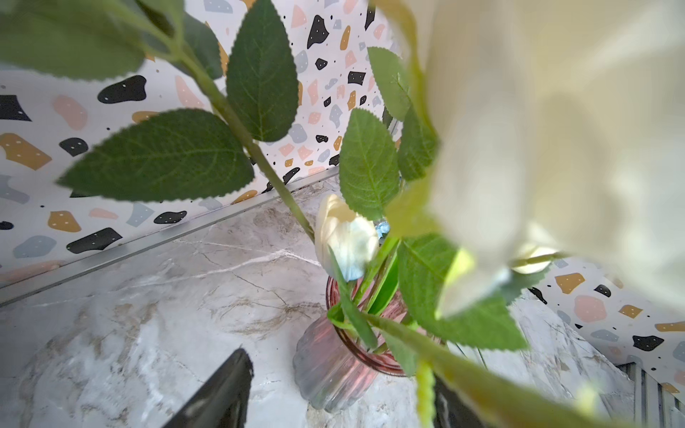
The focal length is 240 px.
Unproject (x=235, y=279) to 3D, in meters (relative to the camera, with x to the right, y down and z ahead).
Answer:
(-0.164, 0.085, 0.382)

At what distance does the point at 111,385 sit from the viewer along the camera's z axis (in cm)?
27.1

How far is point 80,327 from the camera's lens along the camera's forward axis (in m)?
0.295

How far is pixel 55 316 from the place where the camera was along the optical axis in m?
0.295

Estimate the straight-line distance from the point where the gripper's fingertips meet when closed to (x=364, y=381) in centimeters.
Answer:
17.0

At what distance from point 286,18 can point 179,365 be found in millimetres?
462

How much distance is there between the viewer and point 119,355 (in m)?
0.288

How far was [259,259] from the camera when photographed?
16.28 inches

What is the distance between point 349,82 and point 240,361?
0.549 metres

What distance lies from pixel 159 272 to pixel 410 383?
406mm

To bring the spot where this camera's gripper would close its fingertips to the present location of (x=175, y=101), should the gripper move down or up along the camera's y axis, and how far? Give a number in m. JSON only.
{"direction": "up", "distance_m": 0.198}

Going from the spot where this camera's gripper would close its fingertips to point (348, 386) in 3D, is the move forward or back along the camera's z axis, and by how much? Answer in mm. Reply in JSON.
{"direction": "forward", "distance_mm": 143}

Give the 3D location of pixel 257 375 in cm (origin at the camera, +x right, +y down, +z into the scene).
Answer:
(-10.6, 18.7, 31.3)

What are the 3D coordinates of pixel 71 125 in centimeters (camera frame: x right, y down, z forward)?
(-28.4, -9.8, 25.4)

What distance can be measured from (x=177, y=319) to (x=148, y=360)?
0.163 feet

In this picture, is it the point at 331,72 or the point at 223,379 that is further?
the point at 331,72

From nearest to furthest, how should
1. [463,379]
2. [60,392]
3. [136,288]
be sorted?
[463,379] < [60,392] < [136,288]

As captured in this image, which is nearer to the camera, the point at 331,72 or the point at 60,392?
the point at 60,392

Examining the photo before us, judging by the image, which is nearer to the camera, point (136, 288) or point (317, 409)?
point (317, 409)

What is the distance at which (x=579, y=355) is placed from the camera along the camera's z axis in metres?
0.468

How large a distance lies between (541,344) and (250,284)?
55.6cm

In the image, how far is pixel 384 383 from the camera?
347 mm

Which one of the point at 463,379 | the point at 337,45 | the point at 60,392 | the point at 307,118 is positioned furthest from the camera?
the point at 307,118

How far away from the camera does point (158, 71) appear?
0.916 ft

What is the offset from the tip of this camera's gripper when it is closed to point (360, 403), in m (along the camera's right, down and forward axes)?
(0.029, 0.179, 0.229)

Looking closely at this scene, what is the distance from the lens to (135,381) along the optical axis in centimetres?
27.8

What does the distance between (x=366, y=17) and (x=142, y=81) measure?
0.385 m
